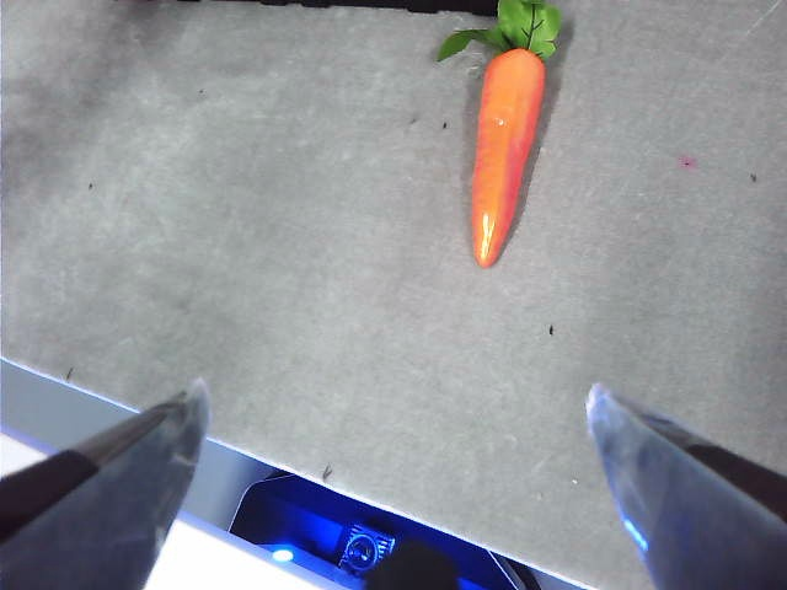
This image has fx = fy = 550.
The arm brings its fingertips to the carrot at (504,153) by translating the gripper 6.3 centimeters to the right, 3.0 centimeters up and 23.3 centimeters forward.
